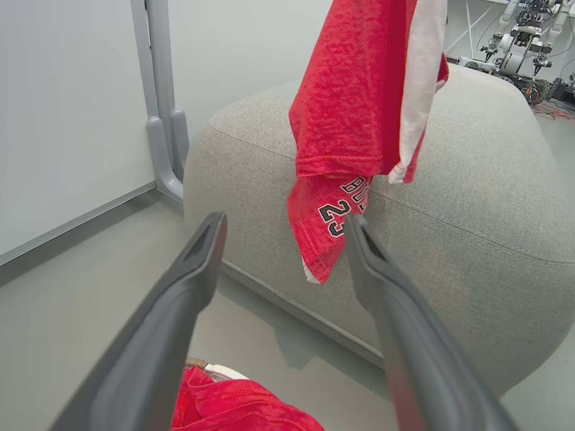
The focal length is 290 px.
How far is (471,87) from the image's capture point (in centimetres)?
69.9

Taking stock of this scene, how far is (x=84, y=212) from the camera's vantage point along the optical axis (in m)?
0.607

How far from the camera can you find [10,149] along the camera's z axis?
0.450 m

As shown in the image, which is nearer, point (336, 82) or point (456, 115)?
point (336, 82)

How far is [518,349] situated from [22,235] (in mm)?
783

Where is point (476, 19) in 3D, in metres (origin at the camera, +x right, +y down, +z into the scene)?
(1.721, -1.788, 2.671)

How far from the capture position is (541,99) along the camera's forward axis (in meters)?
2.455

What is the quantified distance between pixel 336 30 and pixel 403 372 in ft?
0.913

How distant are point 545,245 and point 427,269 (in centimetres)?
11.5

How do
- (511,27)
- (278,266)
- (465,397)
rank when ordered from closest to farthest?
1. (465,397)
2. (278,266)
3. (511,27)

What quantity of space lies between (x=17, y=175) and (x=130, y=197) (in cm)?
24.1

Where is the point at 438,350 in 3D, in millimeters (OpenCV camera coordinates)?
(40, 36, 76)

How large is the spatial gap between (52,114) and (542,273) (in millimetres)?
728

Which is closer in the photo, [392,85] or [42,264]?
[392,85]

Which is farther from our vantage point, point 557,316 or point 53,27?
point 53,27

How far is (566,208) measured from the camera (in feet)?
1.089

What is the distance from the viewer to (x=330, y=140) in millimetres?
287

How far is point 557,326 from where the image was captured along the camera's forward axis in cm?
28.8

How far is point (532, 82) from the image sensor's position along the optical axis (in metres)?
2.424

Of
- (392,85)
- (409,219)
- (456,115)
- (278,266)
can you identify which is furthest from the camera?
(456,115)

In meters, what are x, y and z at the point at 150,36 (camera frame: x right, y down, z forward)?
(-0.278, -0.366, 0.588)

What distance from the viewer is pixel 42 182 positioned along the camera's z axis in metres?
0.512

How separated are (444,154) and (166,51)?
589 mm
